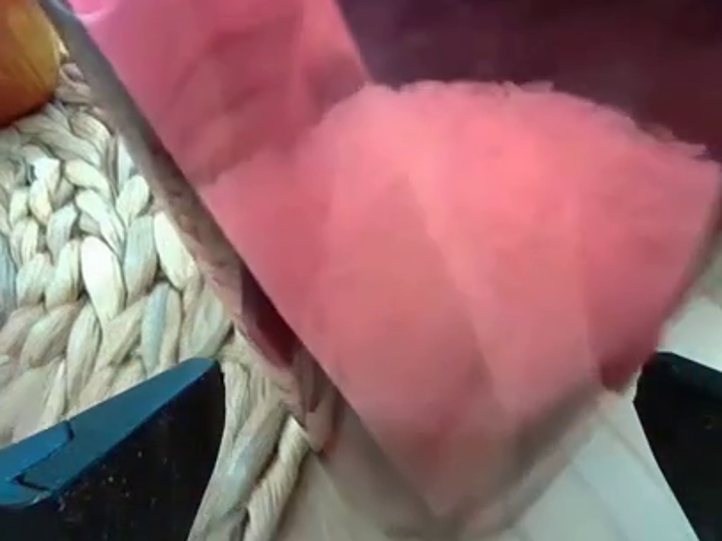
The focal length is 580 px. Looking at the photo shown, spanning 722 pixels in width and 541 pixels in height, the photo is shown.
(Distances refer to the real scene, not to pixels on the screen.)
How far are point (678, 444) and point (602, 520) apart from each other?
58mm

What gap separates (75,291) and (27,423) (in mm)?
44

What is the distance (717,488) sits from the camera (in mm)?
82

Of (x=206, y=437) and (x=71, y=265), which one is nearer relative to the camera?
(x=206, y=437)

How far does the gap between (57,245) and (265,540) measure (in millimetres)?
124

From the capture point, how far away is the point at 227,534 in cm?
13.5

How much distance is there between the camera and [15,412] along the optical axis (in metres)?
0.159

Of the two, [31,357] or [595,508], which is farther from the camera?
[31,357]

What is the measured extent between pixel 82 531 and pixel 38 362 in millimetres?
121

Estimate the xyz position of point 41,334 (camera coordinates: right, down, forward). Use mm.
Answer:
(-95, 19, 175)

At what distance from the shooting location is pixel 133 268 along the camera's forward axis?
189mm

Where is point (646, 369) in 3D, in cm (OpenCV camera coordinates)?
(5.1, 1.8, 10.1)

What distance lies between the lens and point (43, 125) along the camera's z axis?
24.7 centimetres

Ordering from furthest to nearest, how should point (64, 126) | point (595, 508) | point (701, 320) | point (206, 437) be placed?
1. point (64, 126)
2. point (701, 320)
3. point (595, 508)
4. point (206, 437)

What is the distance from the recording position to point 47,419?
6.18 inches

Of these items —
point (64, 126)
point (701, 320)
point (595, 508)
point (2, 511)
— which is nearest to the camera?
point (2, 511)

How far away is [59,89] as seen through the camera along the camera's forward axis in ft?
0.866

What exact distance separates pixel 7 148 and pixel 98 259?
0.280 ft

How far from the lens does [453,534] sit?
0.451 ft

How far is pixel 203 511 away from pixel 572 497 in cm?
9.1

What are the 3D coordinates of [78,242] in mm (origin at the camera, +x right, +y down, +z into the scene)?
(-96, -10, 200)

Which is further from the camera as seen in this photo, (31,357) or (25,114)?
(25,114)

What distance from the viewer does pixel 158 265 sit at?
0.192 meters
